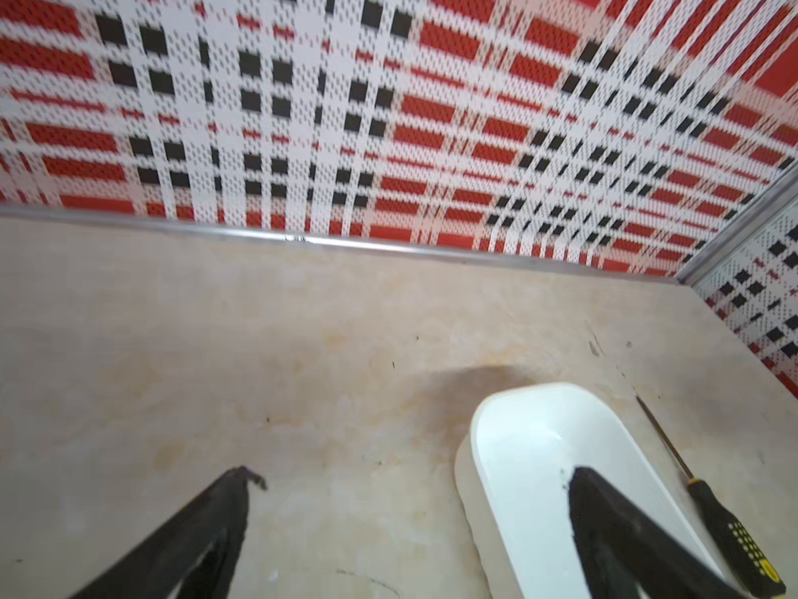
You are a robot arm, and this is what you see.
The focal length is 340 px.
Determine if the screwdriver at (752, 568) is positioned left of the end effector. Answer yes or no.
No.
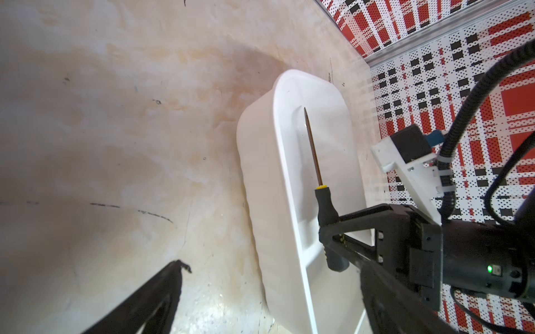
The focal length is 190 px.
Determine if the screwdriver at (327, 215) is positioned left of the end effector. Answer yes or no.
No.
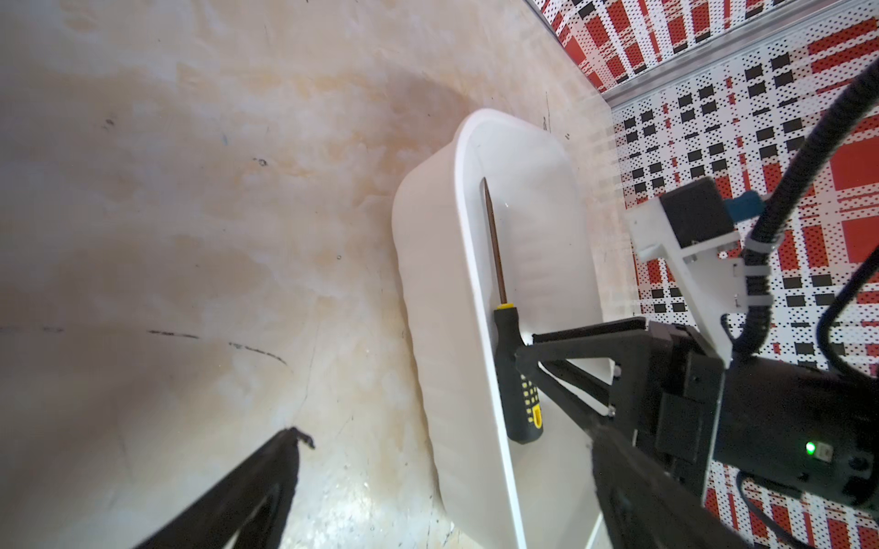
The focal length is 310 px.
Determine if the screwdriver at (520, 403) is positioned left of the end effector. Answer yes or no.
No.
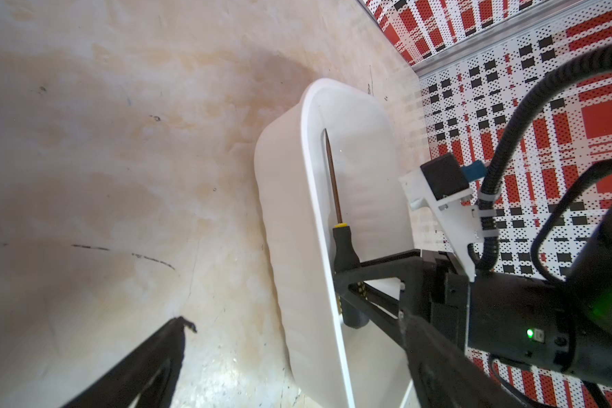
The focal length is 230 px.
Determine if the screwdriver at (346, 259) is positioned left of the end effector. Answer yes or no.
No.
